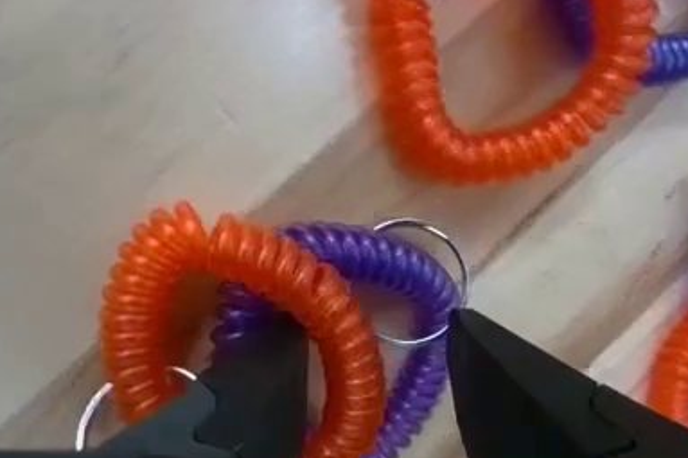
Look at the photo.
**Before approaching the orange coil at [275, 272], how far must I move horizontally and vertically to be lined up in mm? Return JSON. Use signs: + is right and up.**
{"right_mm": -19, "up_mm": 20}

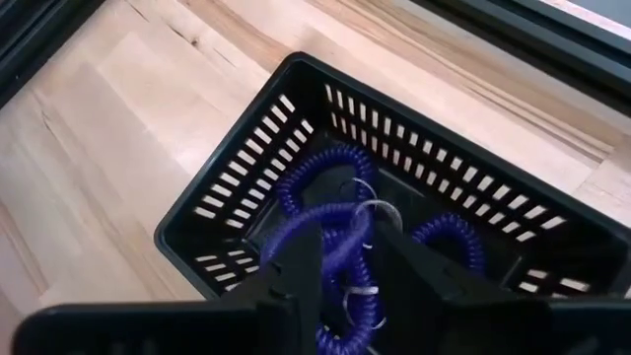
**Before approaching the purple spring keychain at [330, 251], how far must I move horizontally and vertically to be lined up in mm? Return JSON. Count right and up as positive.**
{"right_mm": -5, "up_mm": -26}

